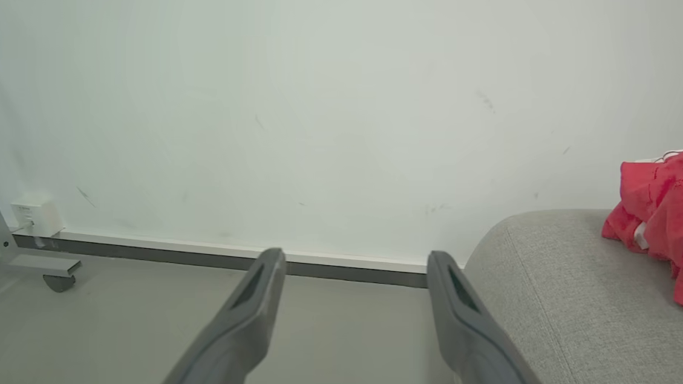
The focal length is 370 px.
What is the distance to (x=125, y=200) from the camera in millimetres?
892

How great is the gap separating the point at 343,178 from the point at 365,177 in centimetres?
4.7

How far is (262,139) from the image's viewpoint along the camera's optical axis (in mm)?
766

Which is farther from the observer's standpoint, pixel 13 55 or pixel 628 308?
pixel 13 55

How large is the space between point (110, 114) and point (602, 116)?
968 millimetres

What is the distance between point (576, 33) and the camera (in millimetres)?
588

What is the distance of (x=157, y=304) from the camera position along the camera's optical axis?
803mm

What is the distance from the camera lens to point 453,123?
26.82 inches

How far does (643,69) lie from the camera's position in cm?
58.4

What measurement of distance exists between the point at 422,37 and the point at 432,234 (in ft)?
1.258

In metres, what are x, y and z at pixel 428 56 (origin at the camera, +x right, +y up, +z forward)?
(0.150, 0.232, 0.648)

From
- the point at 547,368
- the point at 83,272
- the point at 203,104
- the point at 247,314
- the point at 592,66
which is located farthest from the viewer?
the point at 83,272

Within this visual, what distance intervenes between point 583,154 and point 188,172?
2.644 feet

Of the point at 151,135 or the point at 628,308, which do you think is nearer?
the point at 628,308

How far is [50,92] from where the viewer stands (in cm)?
81.3

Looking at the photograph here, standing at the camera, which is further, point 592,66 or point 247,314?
point 592,66

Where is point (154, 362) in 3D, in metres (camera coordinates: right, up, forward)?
(-0.350, -0.317, 0.653)

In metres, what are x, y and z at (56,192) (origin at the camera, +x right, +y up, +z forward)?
(-0.710, -0.002, 0.923)

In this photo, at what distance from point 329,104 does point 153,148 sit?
1.335 ft

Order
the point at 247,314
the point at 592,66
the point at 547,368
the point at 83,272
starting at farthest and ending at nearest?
the point at 83,272
the point at 592,66
the point at 547,368
the point at 247,314

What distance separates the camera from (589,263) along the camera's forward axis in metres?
0.340

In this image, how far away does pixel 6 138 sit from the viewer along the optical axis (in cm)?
88.3

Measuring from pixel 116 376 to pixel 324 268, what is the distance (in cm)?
45.8
